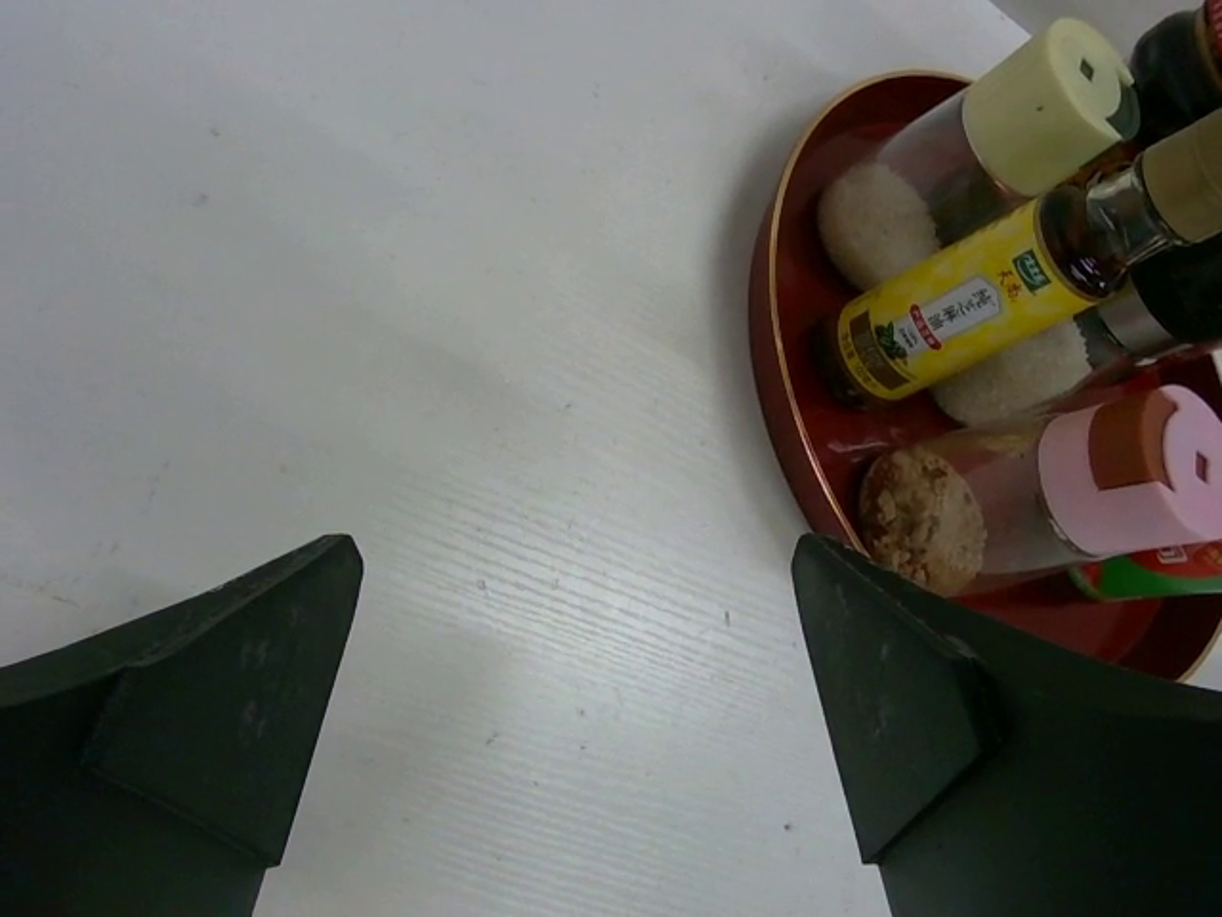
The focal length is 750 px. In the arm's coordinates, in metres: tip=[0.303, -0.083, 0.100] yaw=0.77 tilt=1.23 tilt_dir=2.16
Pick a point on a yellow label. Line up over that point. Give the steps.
Yellow label: pixel (990, 291)
Where the gripper would land: (454, 604)
Error right in the picture ≈ 0.142 m
Error up in the picture ≈ 0.095 m
Picture right, in the arm's axes = (cos(yaw), sin(yaw)) = (cos(0.77), sin(0.77)) = (0.718, 0.696)
Picture up, in the arm's axes = (-sin(yaw), cos(yaw)) = (-0.696, 0.718)
Move = error right × picture right + error up × picture up = 0.142 × (0.718, 0.696) + 0.095 × (-0.696, 0.718) = (0.036, 0.167) m
New position = tip + move = (0.303, -0.083) + (0.036, 0.167) = (0.339, 0.084) m
Length of the move = √(0.036² + 0.167²) = 0.171 m
Lined up to begin with (within 0.02 m)? 0.171 ≥ 0.02, so no
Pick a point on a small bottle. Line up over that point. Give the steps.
Small bottle: pixel (969, 511)
Where the gripper would land: (454, 604)
Error right in the picture ≈ 0.168 m
Error up in the picture ≈ 0.035 m
Picture right, in the arm's axes = (cos(yaw), sin(yaw)) = (cos(0.77), sin(0.77)) = (0.718, 0.696)
Picture up, in the arm's axes = (-sin(yaw), cos(yaw)) = (-0.696, 0.718)
Move = error right × picture right + error up × picture up = 0.168 × (0.718, 0.696) + 0.035 × (-0.696, 0.718) = (0.096, 0.142) m
New position = tip + move = (0.303, -0.083) + (0.096, 0.142) = (0.399, 0.059) m
Length of the move = √(0.096² + 0.142²) = 0.171 m
Lined up to begin with (within 0.02 m)? 0.171 ≥ 0.02, so no
